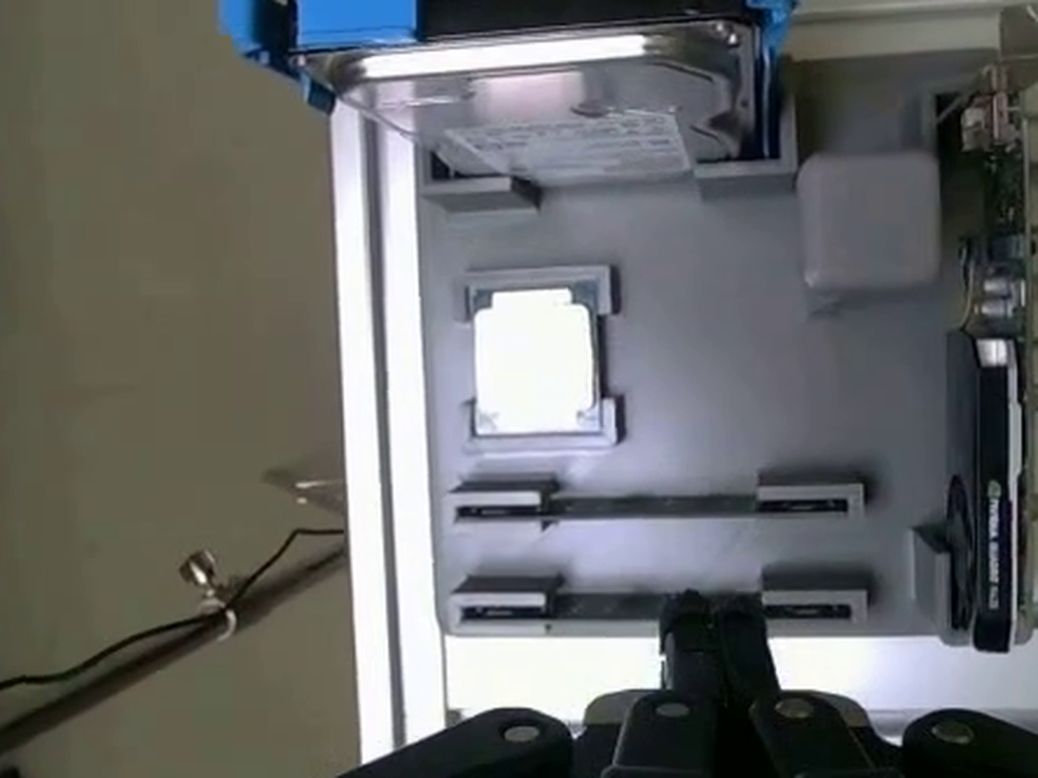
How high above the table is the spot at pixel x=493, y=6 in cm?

14.8

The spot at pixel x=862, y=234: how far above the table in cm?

14.2

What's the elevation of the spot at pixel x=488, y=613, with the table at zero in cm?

1.8

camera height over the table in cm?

33.4

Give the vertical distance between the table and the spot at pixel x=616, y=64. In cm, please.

14.1

